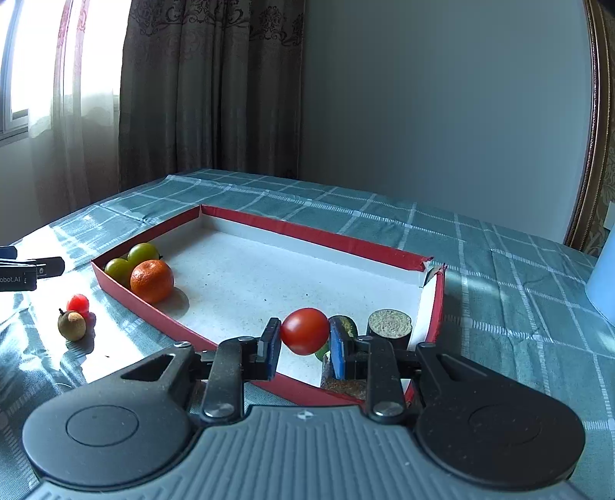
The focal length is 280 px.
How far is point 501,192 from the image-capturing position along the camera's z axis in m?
0.88

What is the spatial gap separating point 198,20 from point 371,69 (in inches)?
28.41

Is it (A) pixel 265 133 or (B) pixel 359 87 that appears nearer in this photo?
(B) pixel 359 87

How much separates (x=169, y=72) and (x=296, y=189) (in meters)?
0.67

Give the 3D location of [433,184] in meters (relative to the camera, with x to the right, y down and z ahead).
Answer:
(0.522, -0.291, 1.053)

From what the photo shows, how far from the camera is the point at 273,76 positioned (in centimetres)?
108.4

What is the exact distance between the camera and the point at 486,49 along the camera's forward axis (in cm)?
68.9

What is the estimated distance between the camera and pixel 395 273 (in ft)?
1.01

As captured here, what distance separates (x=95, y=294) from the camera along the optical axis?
0.824 feet

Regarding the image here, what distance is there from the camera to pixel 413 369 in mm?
84

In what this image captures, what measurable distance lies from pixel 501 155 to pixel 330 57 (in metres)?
0.85

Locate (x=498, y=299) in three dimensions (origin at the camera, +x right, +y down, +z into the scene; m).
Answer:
(0.229, 0.051, 0.281)

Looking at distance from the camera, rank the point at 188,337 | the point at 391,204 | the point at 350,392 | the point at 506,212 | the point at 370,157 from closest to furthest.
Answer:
the point at 350,392 < the point at 188,337 < the point at 391,204 < the point at 506,212 < the point at 370,157

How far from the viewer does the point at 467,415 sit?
48mm

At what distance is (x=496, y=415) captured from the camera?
0.04 metres

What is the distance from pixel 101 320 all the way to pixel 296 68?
1.35m

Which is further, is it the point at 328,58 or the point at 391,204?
the point at 328,58

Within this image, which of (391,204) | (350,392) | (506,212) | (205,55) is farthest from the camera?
(506,212)

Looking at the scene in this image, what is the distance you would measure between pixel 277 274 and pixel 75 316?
21.2 centimetres

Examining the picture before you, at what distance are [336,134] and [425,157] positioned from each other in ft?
1.38

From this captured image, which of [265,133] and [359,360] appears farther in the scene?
[265,133]

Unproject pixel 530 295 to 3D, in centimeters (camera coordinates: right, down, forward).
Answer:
(29.6, 5.1, 28.8)

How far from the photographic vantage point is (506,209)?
0.89 m
